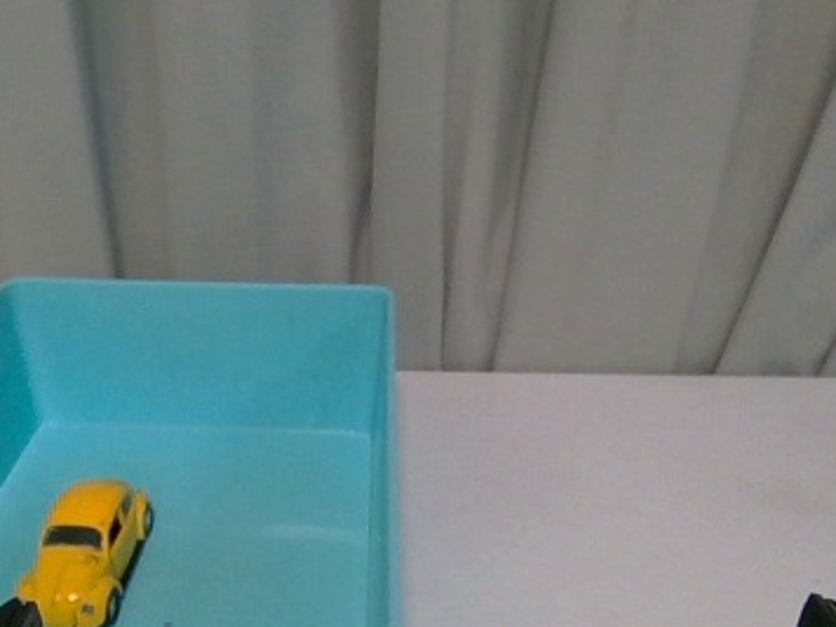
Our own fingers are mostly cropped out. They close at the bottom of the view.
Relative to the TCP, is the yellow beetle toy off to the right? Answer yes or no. No
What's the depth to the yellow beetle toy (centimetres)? Approximately 43.4 centimetres.
